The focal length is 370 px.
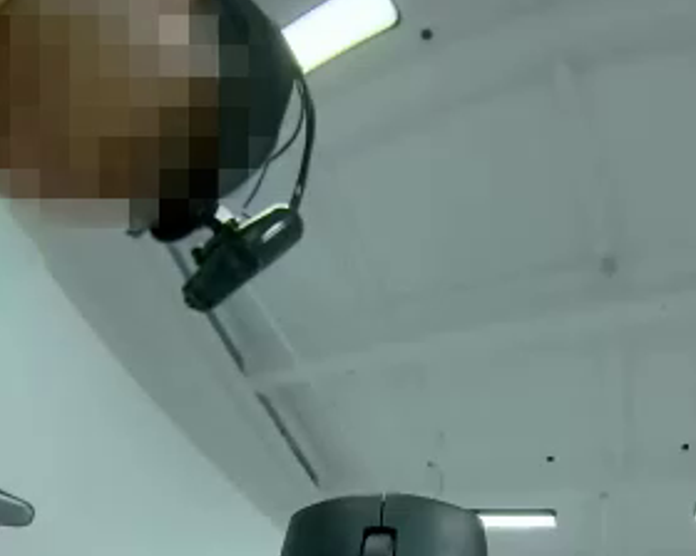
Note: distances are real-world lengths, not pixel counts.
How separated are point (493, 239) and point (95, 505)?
9.593ft

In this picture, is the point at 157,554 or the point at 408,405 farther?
the point at 408,405

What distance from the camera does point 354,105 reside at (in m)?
2.26

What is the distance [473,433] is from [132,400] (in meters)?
2.64

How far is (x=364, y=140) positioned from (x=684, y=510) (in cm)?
394.5

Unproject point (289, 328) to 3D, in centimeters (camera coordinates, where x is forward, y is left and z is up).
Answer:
(314.9, 49.4, -41.4)

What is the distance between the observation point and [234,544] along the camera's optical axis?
7.980 ft

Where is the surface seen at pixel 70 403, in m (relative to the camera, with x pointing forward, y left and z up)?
(1.944, 1.713, -0.649)

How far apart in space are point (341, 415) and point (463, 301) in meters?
1.62

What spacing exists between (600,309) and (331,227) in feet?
5.83

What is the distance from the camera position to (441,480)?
315.3cm

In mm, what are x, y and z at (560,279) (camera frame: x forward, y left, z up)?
(2146, -1289, 49)

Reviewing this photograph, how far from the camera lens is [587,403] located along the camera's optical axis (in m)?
2.31

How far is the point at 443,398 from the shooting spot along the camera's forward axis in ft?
9.19

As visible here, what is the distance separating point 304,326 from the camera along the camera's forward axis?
3.07m

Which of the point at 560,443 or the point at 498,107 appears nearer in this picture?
the point at 498,107

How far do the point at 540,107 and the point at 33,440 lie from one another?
3.29m

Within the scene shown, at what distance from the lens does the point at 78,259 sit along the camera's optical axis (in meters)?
2.37

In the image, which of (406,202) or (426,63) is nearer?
(426,63)

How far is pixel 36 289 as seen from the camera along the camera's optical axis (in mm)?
2042

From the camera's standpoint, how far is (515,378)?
98.00 inches
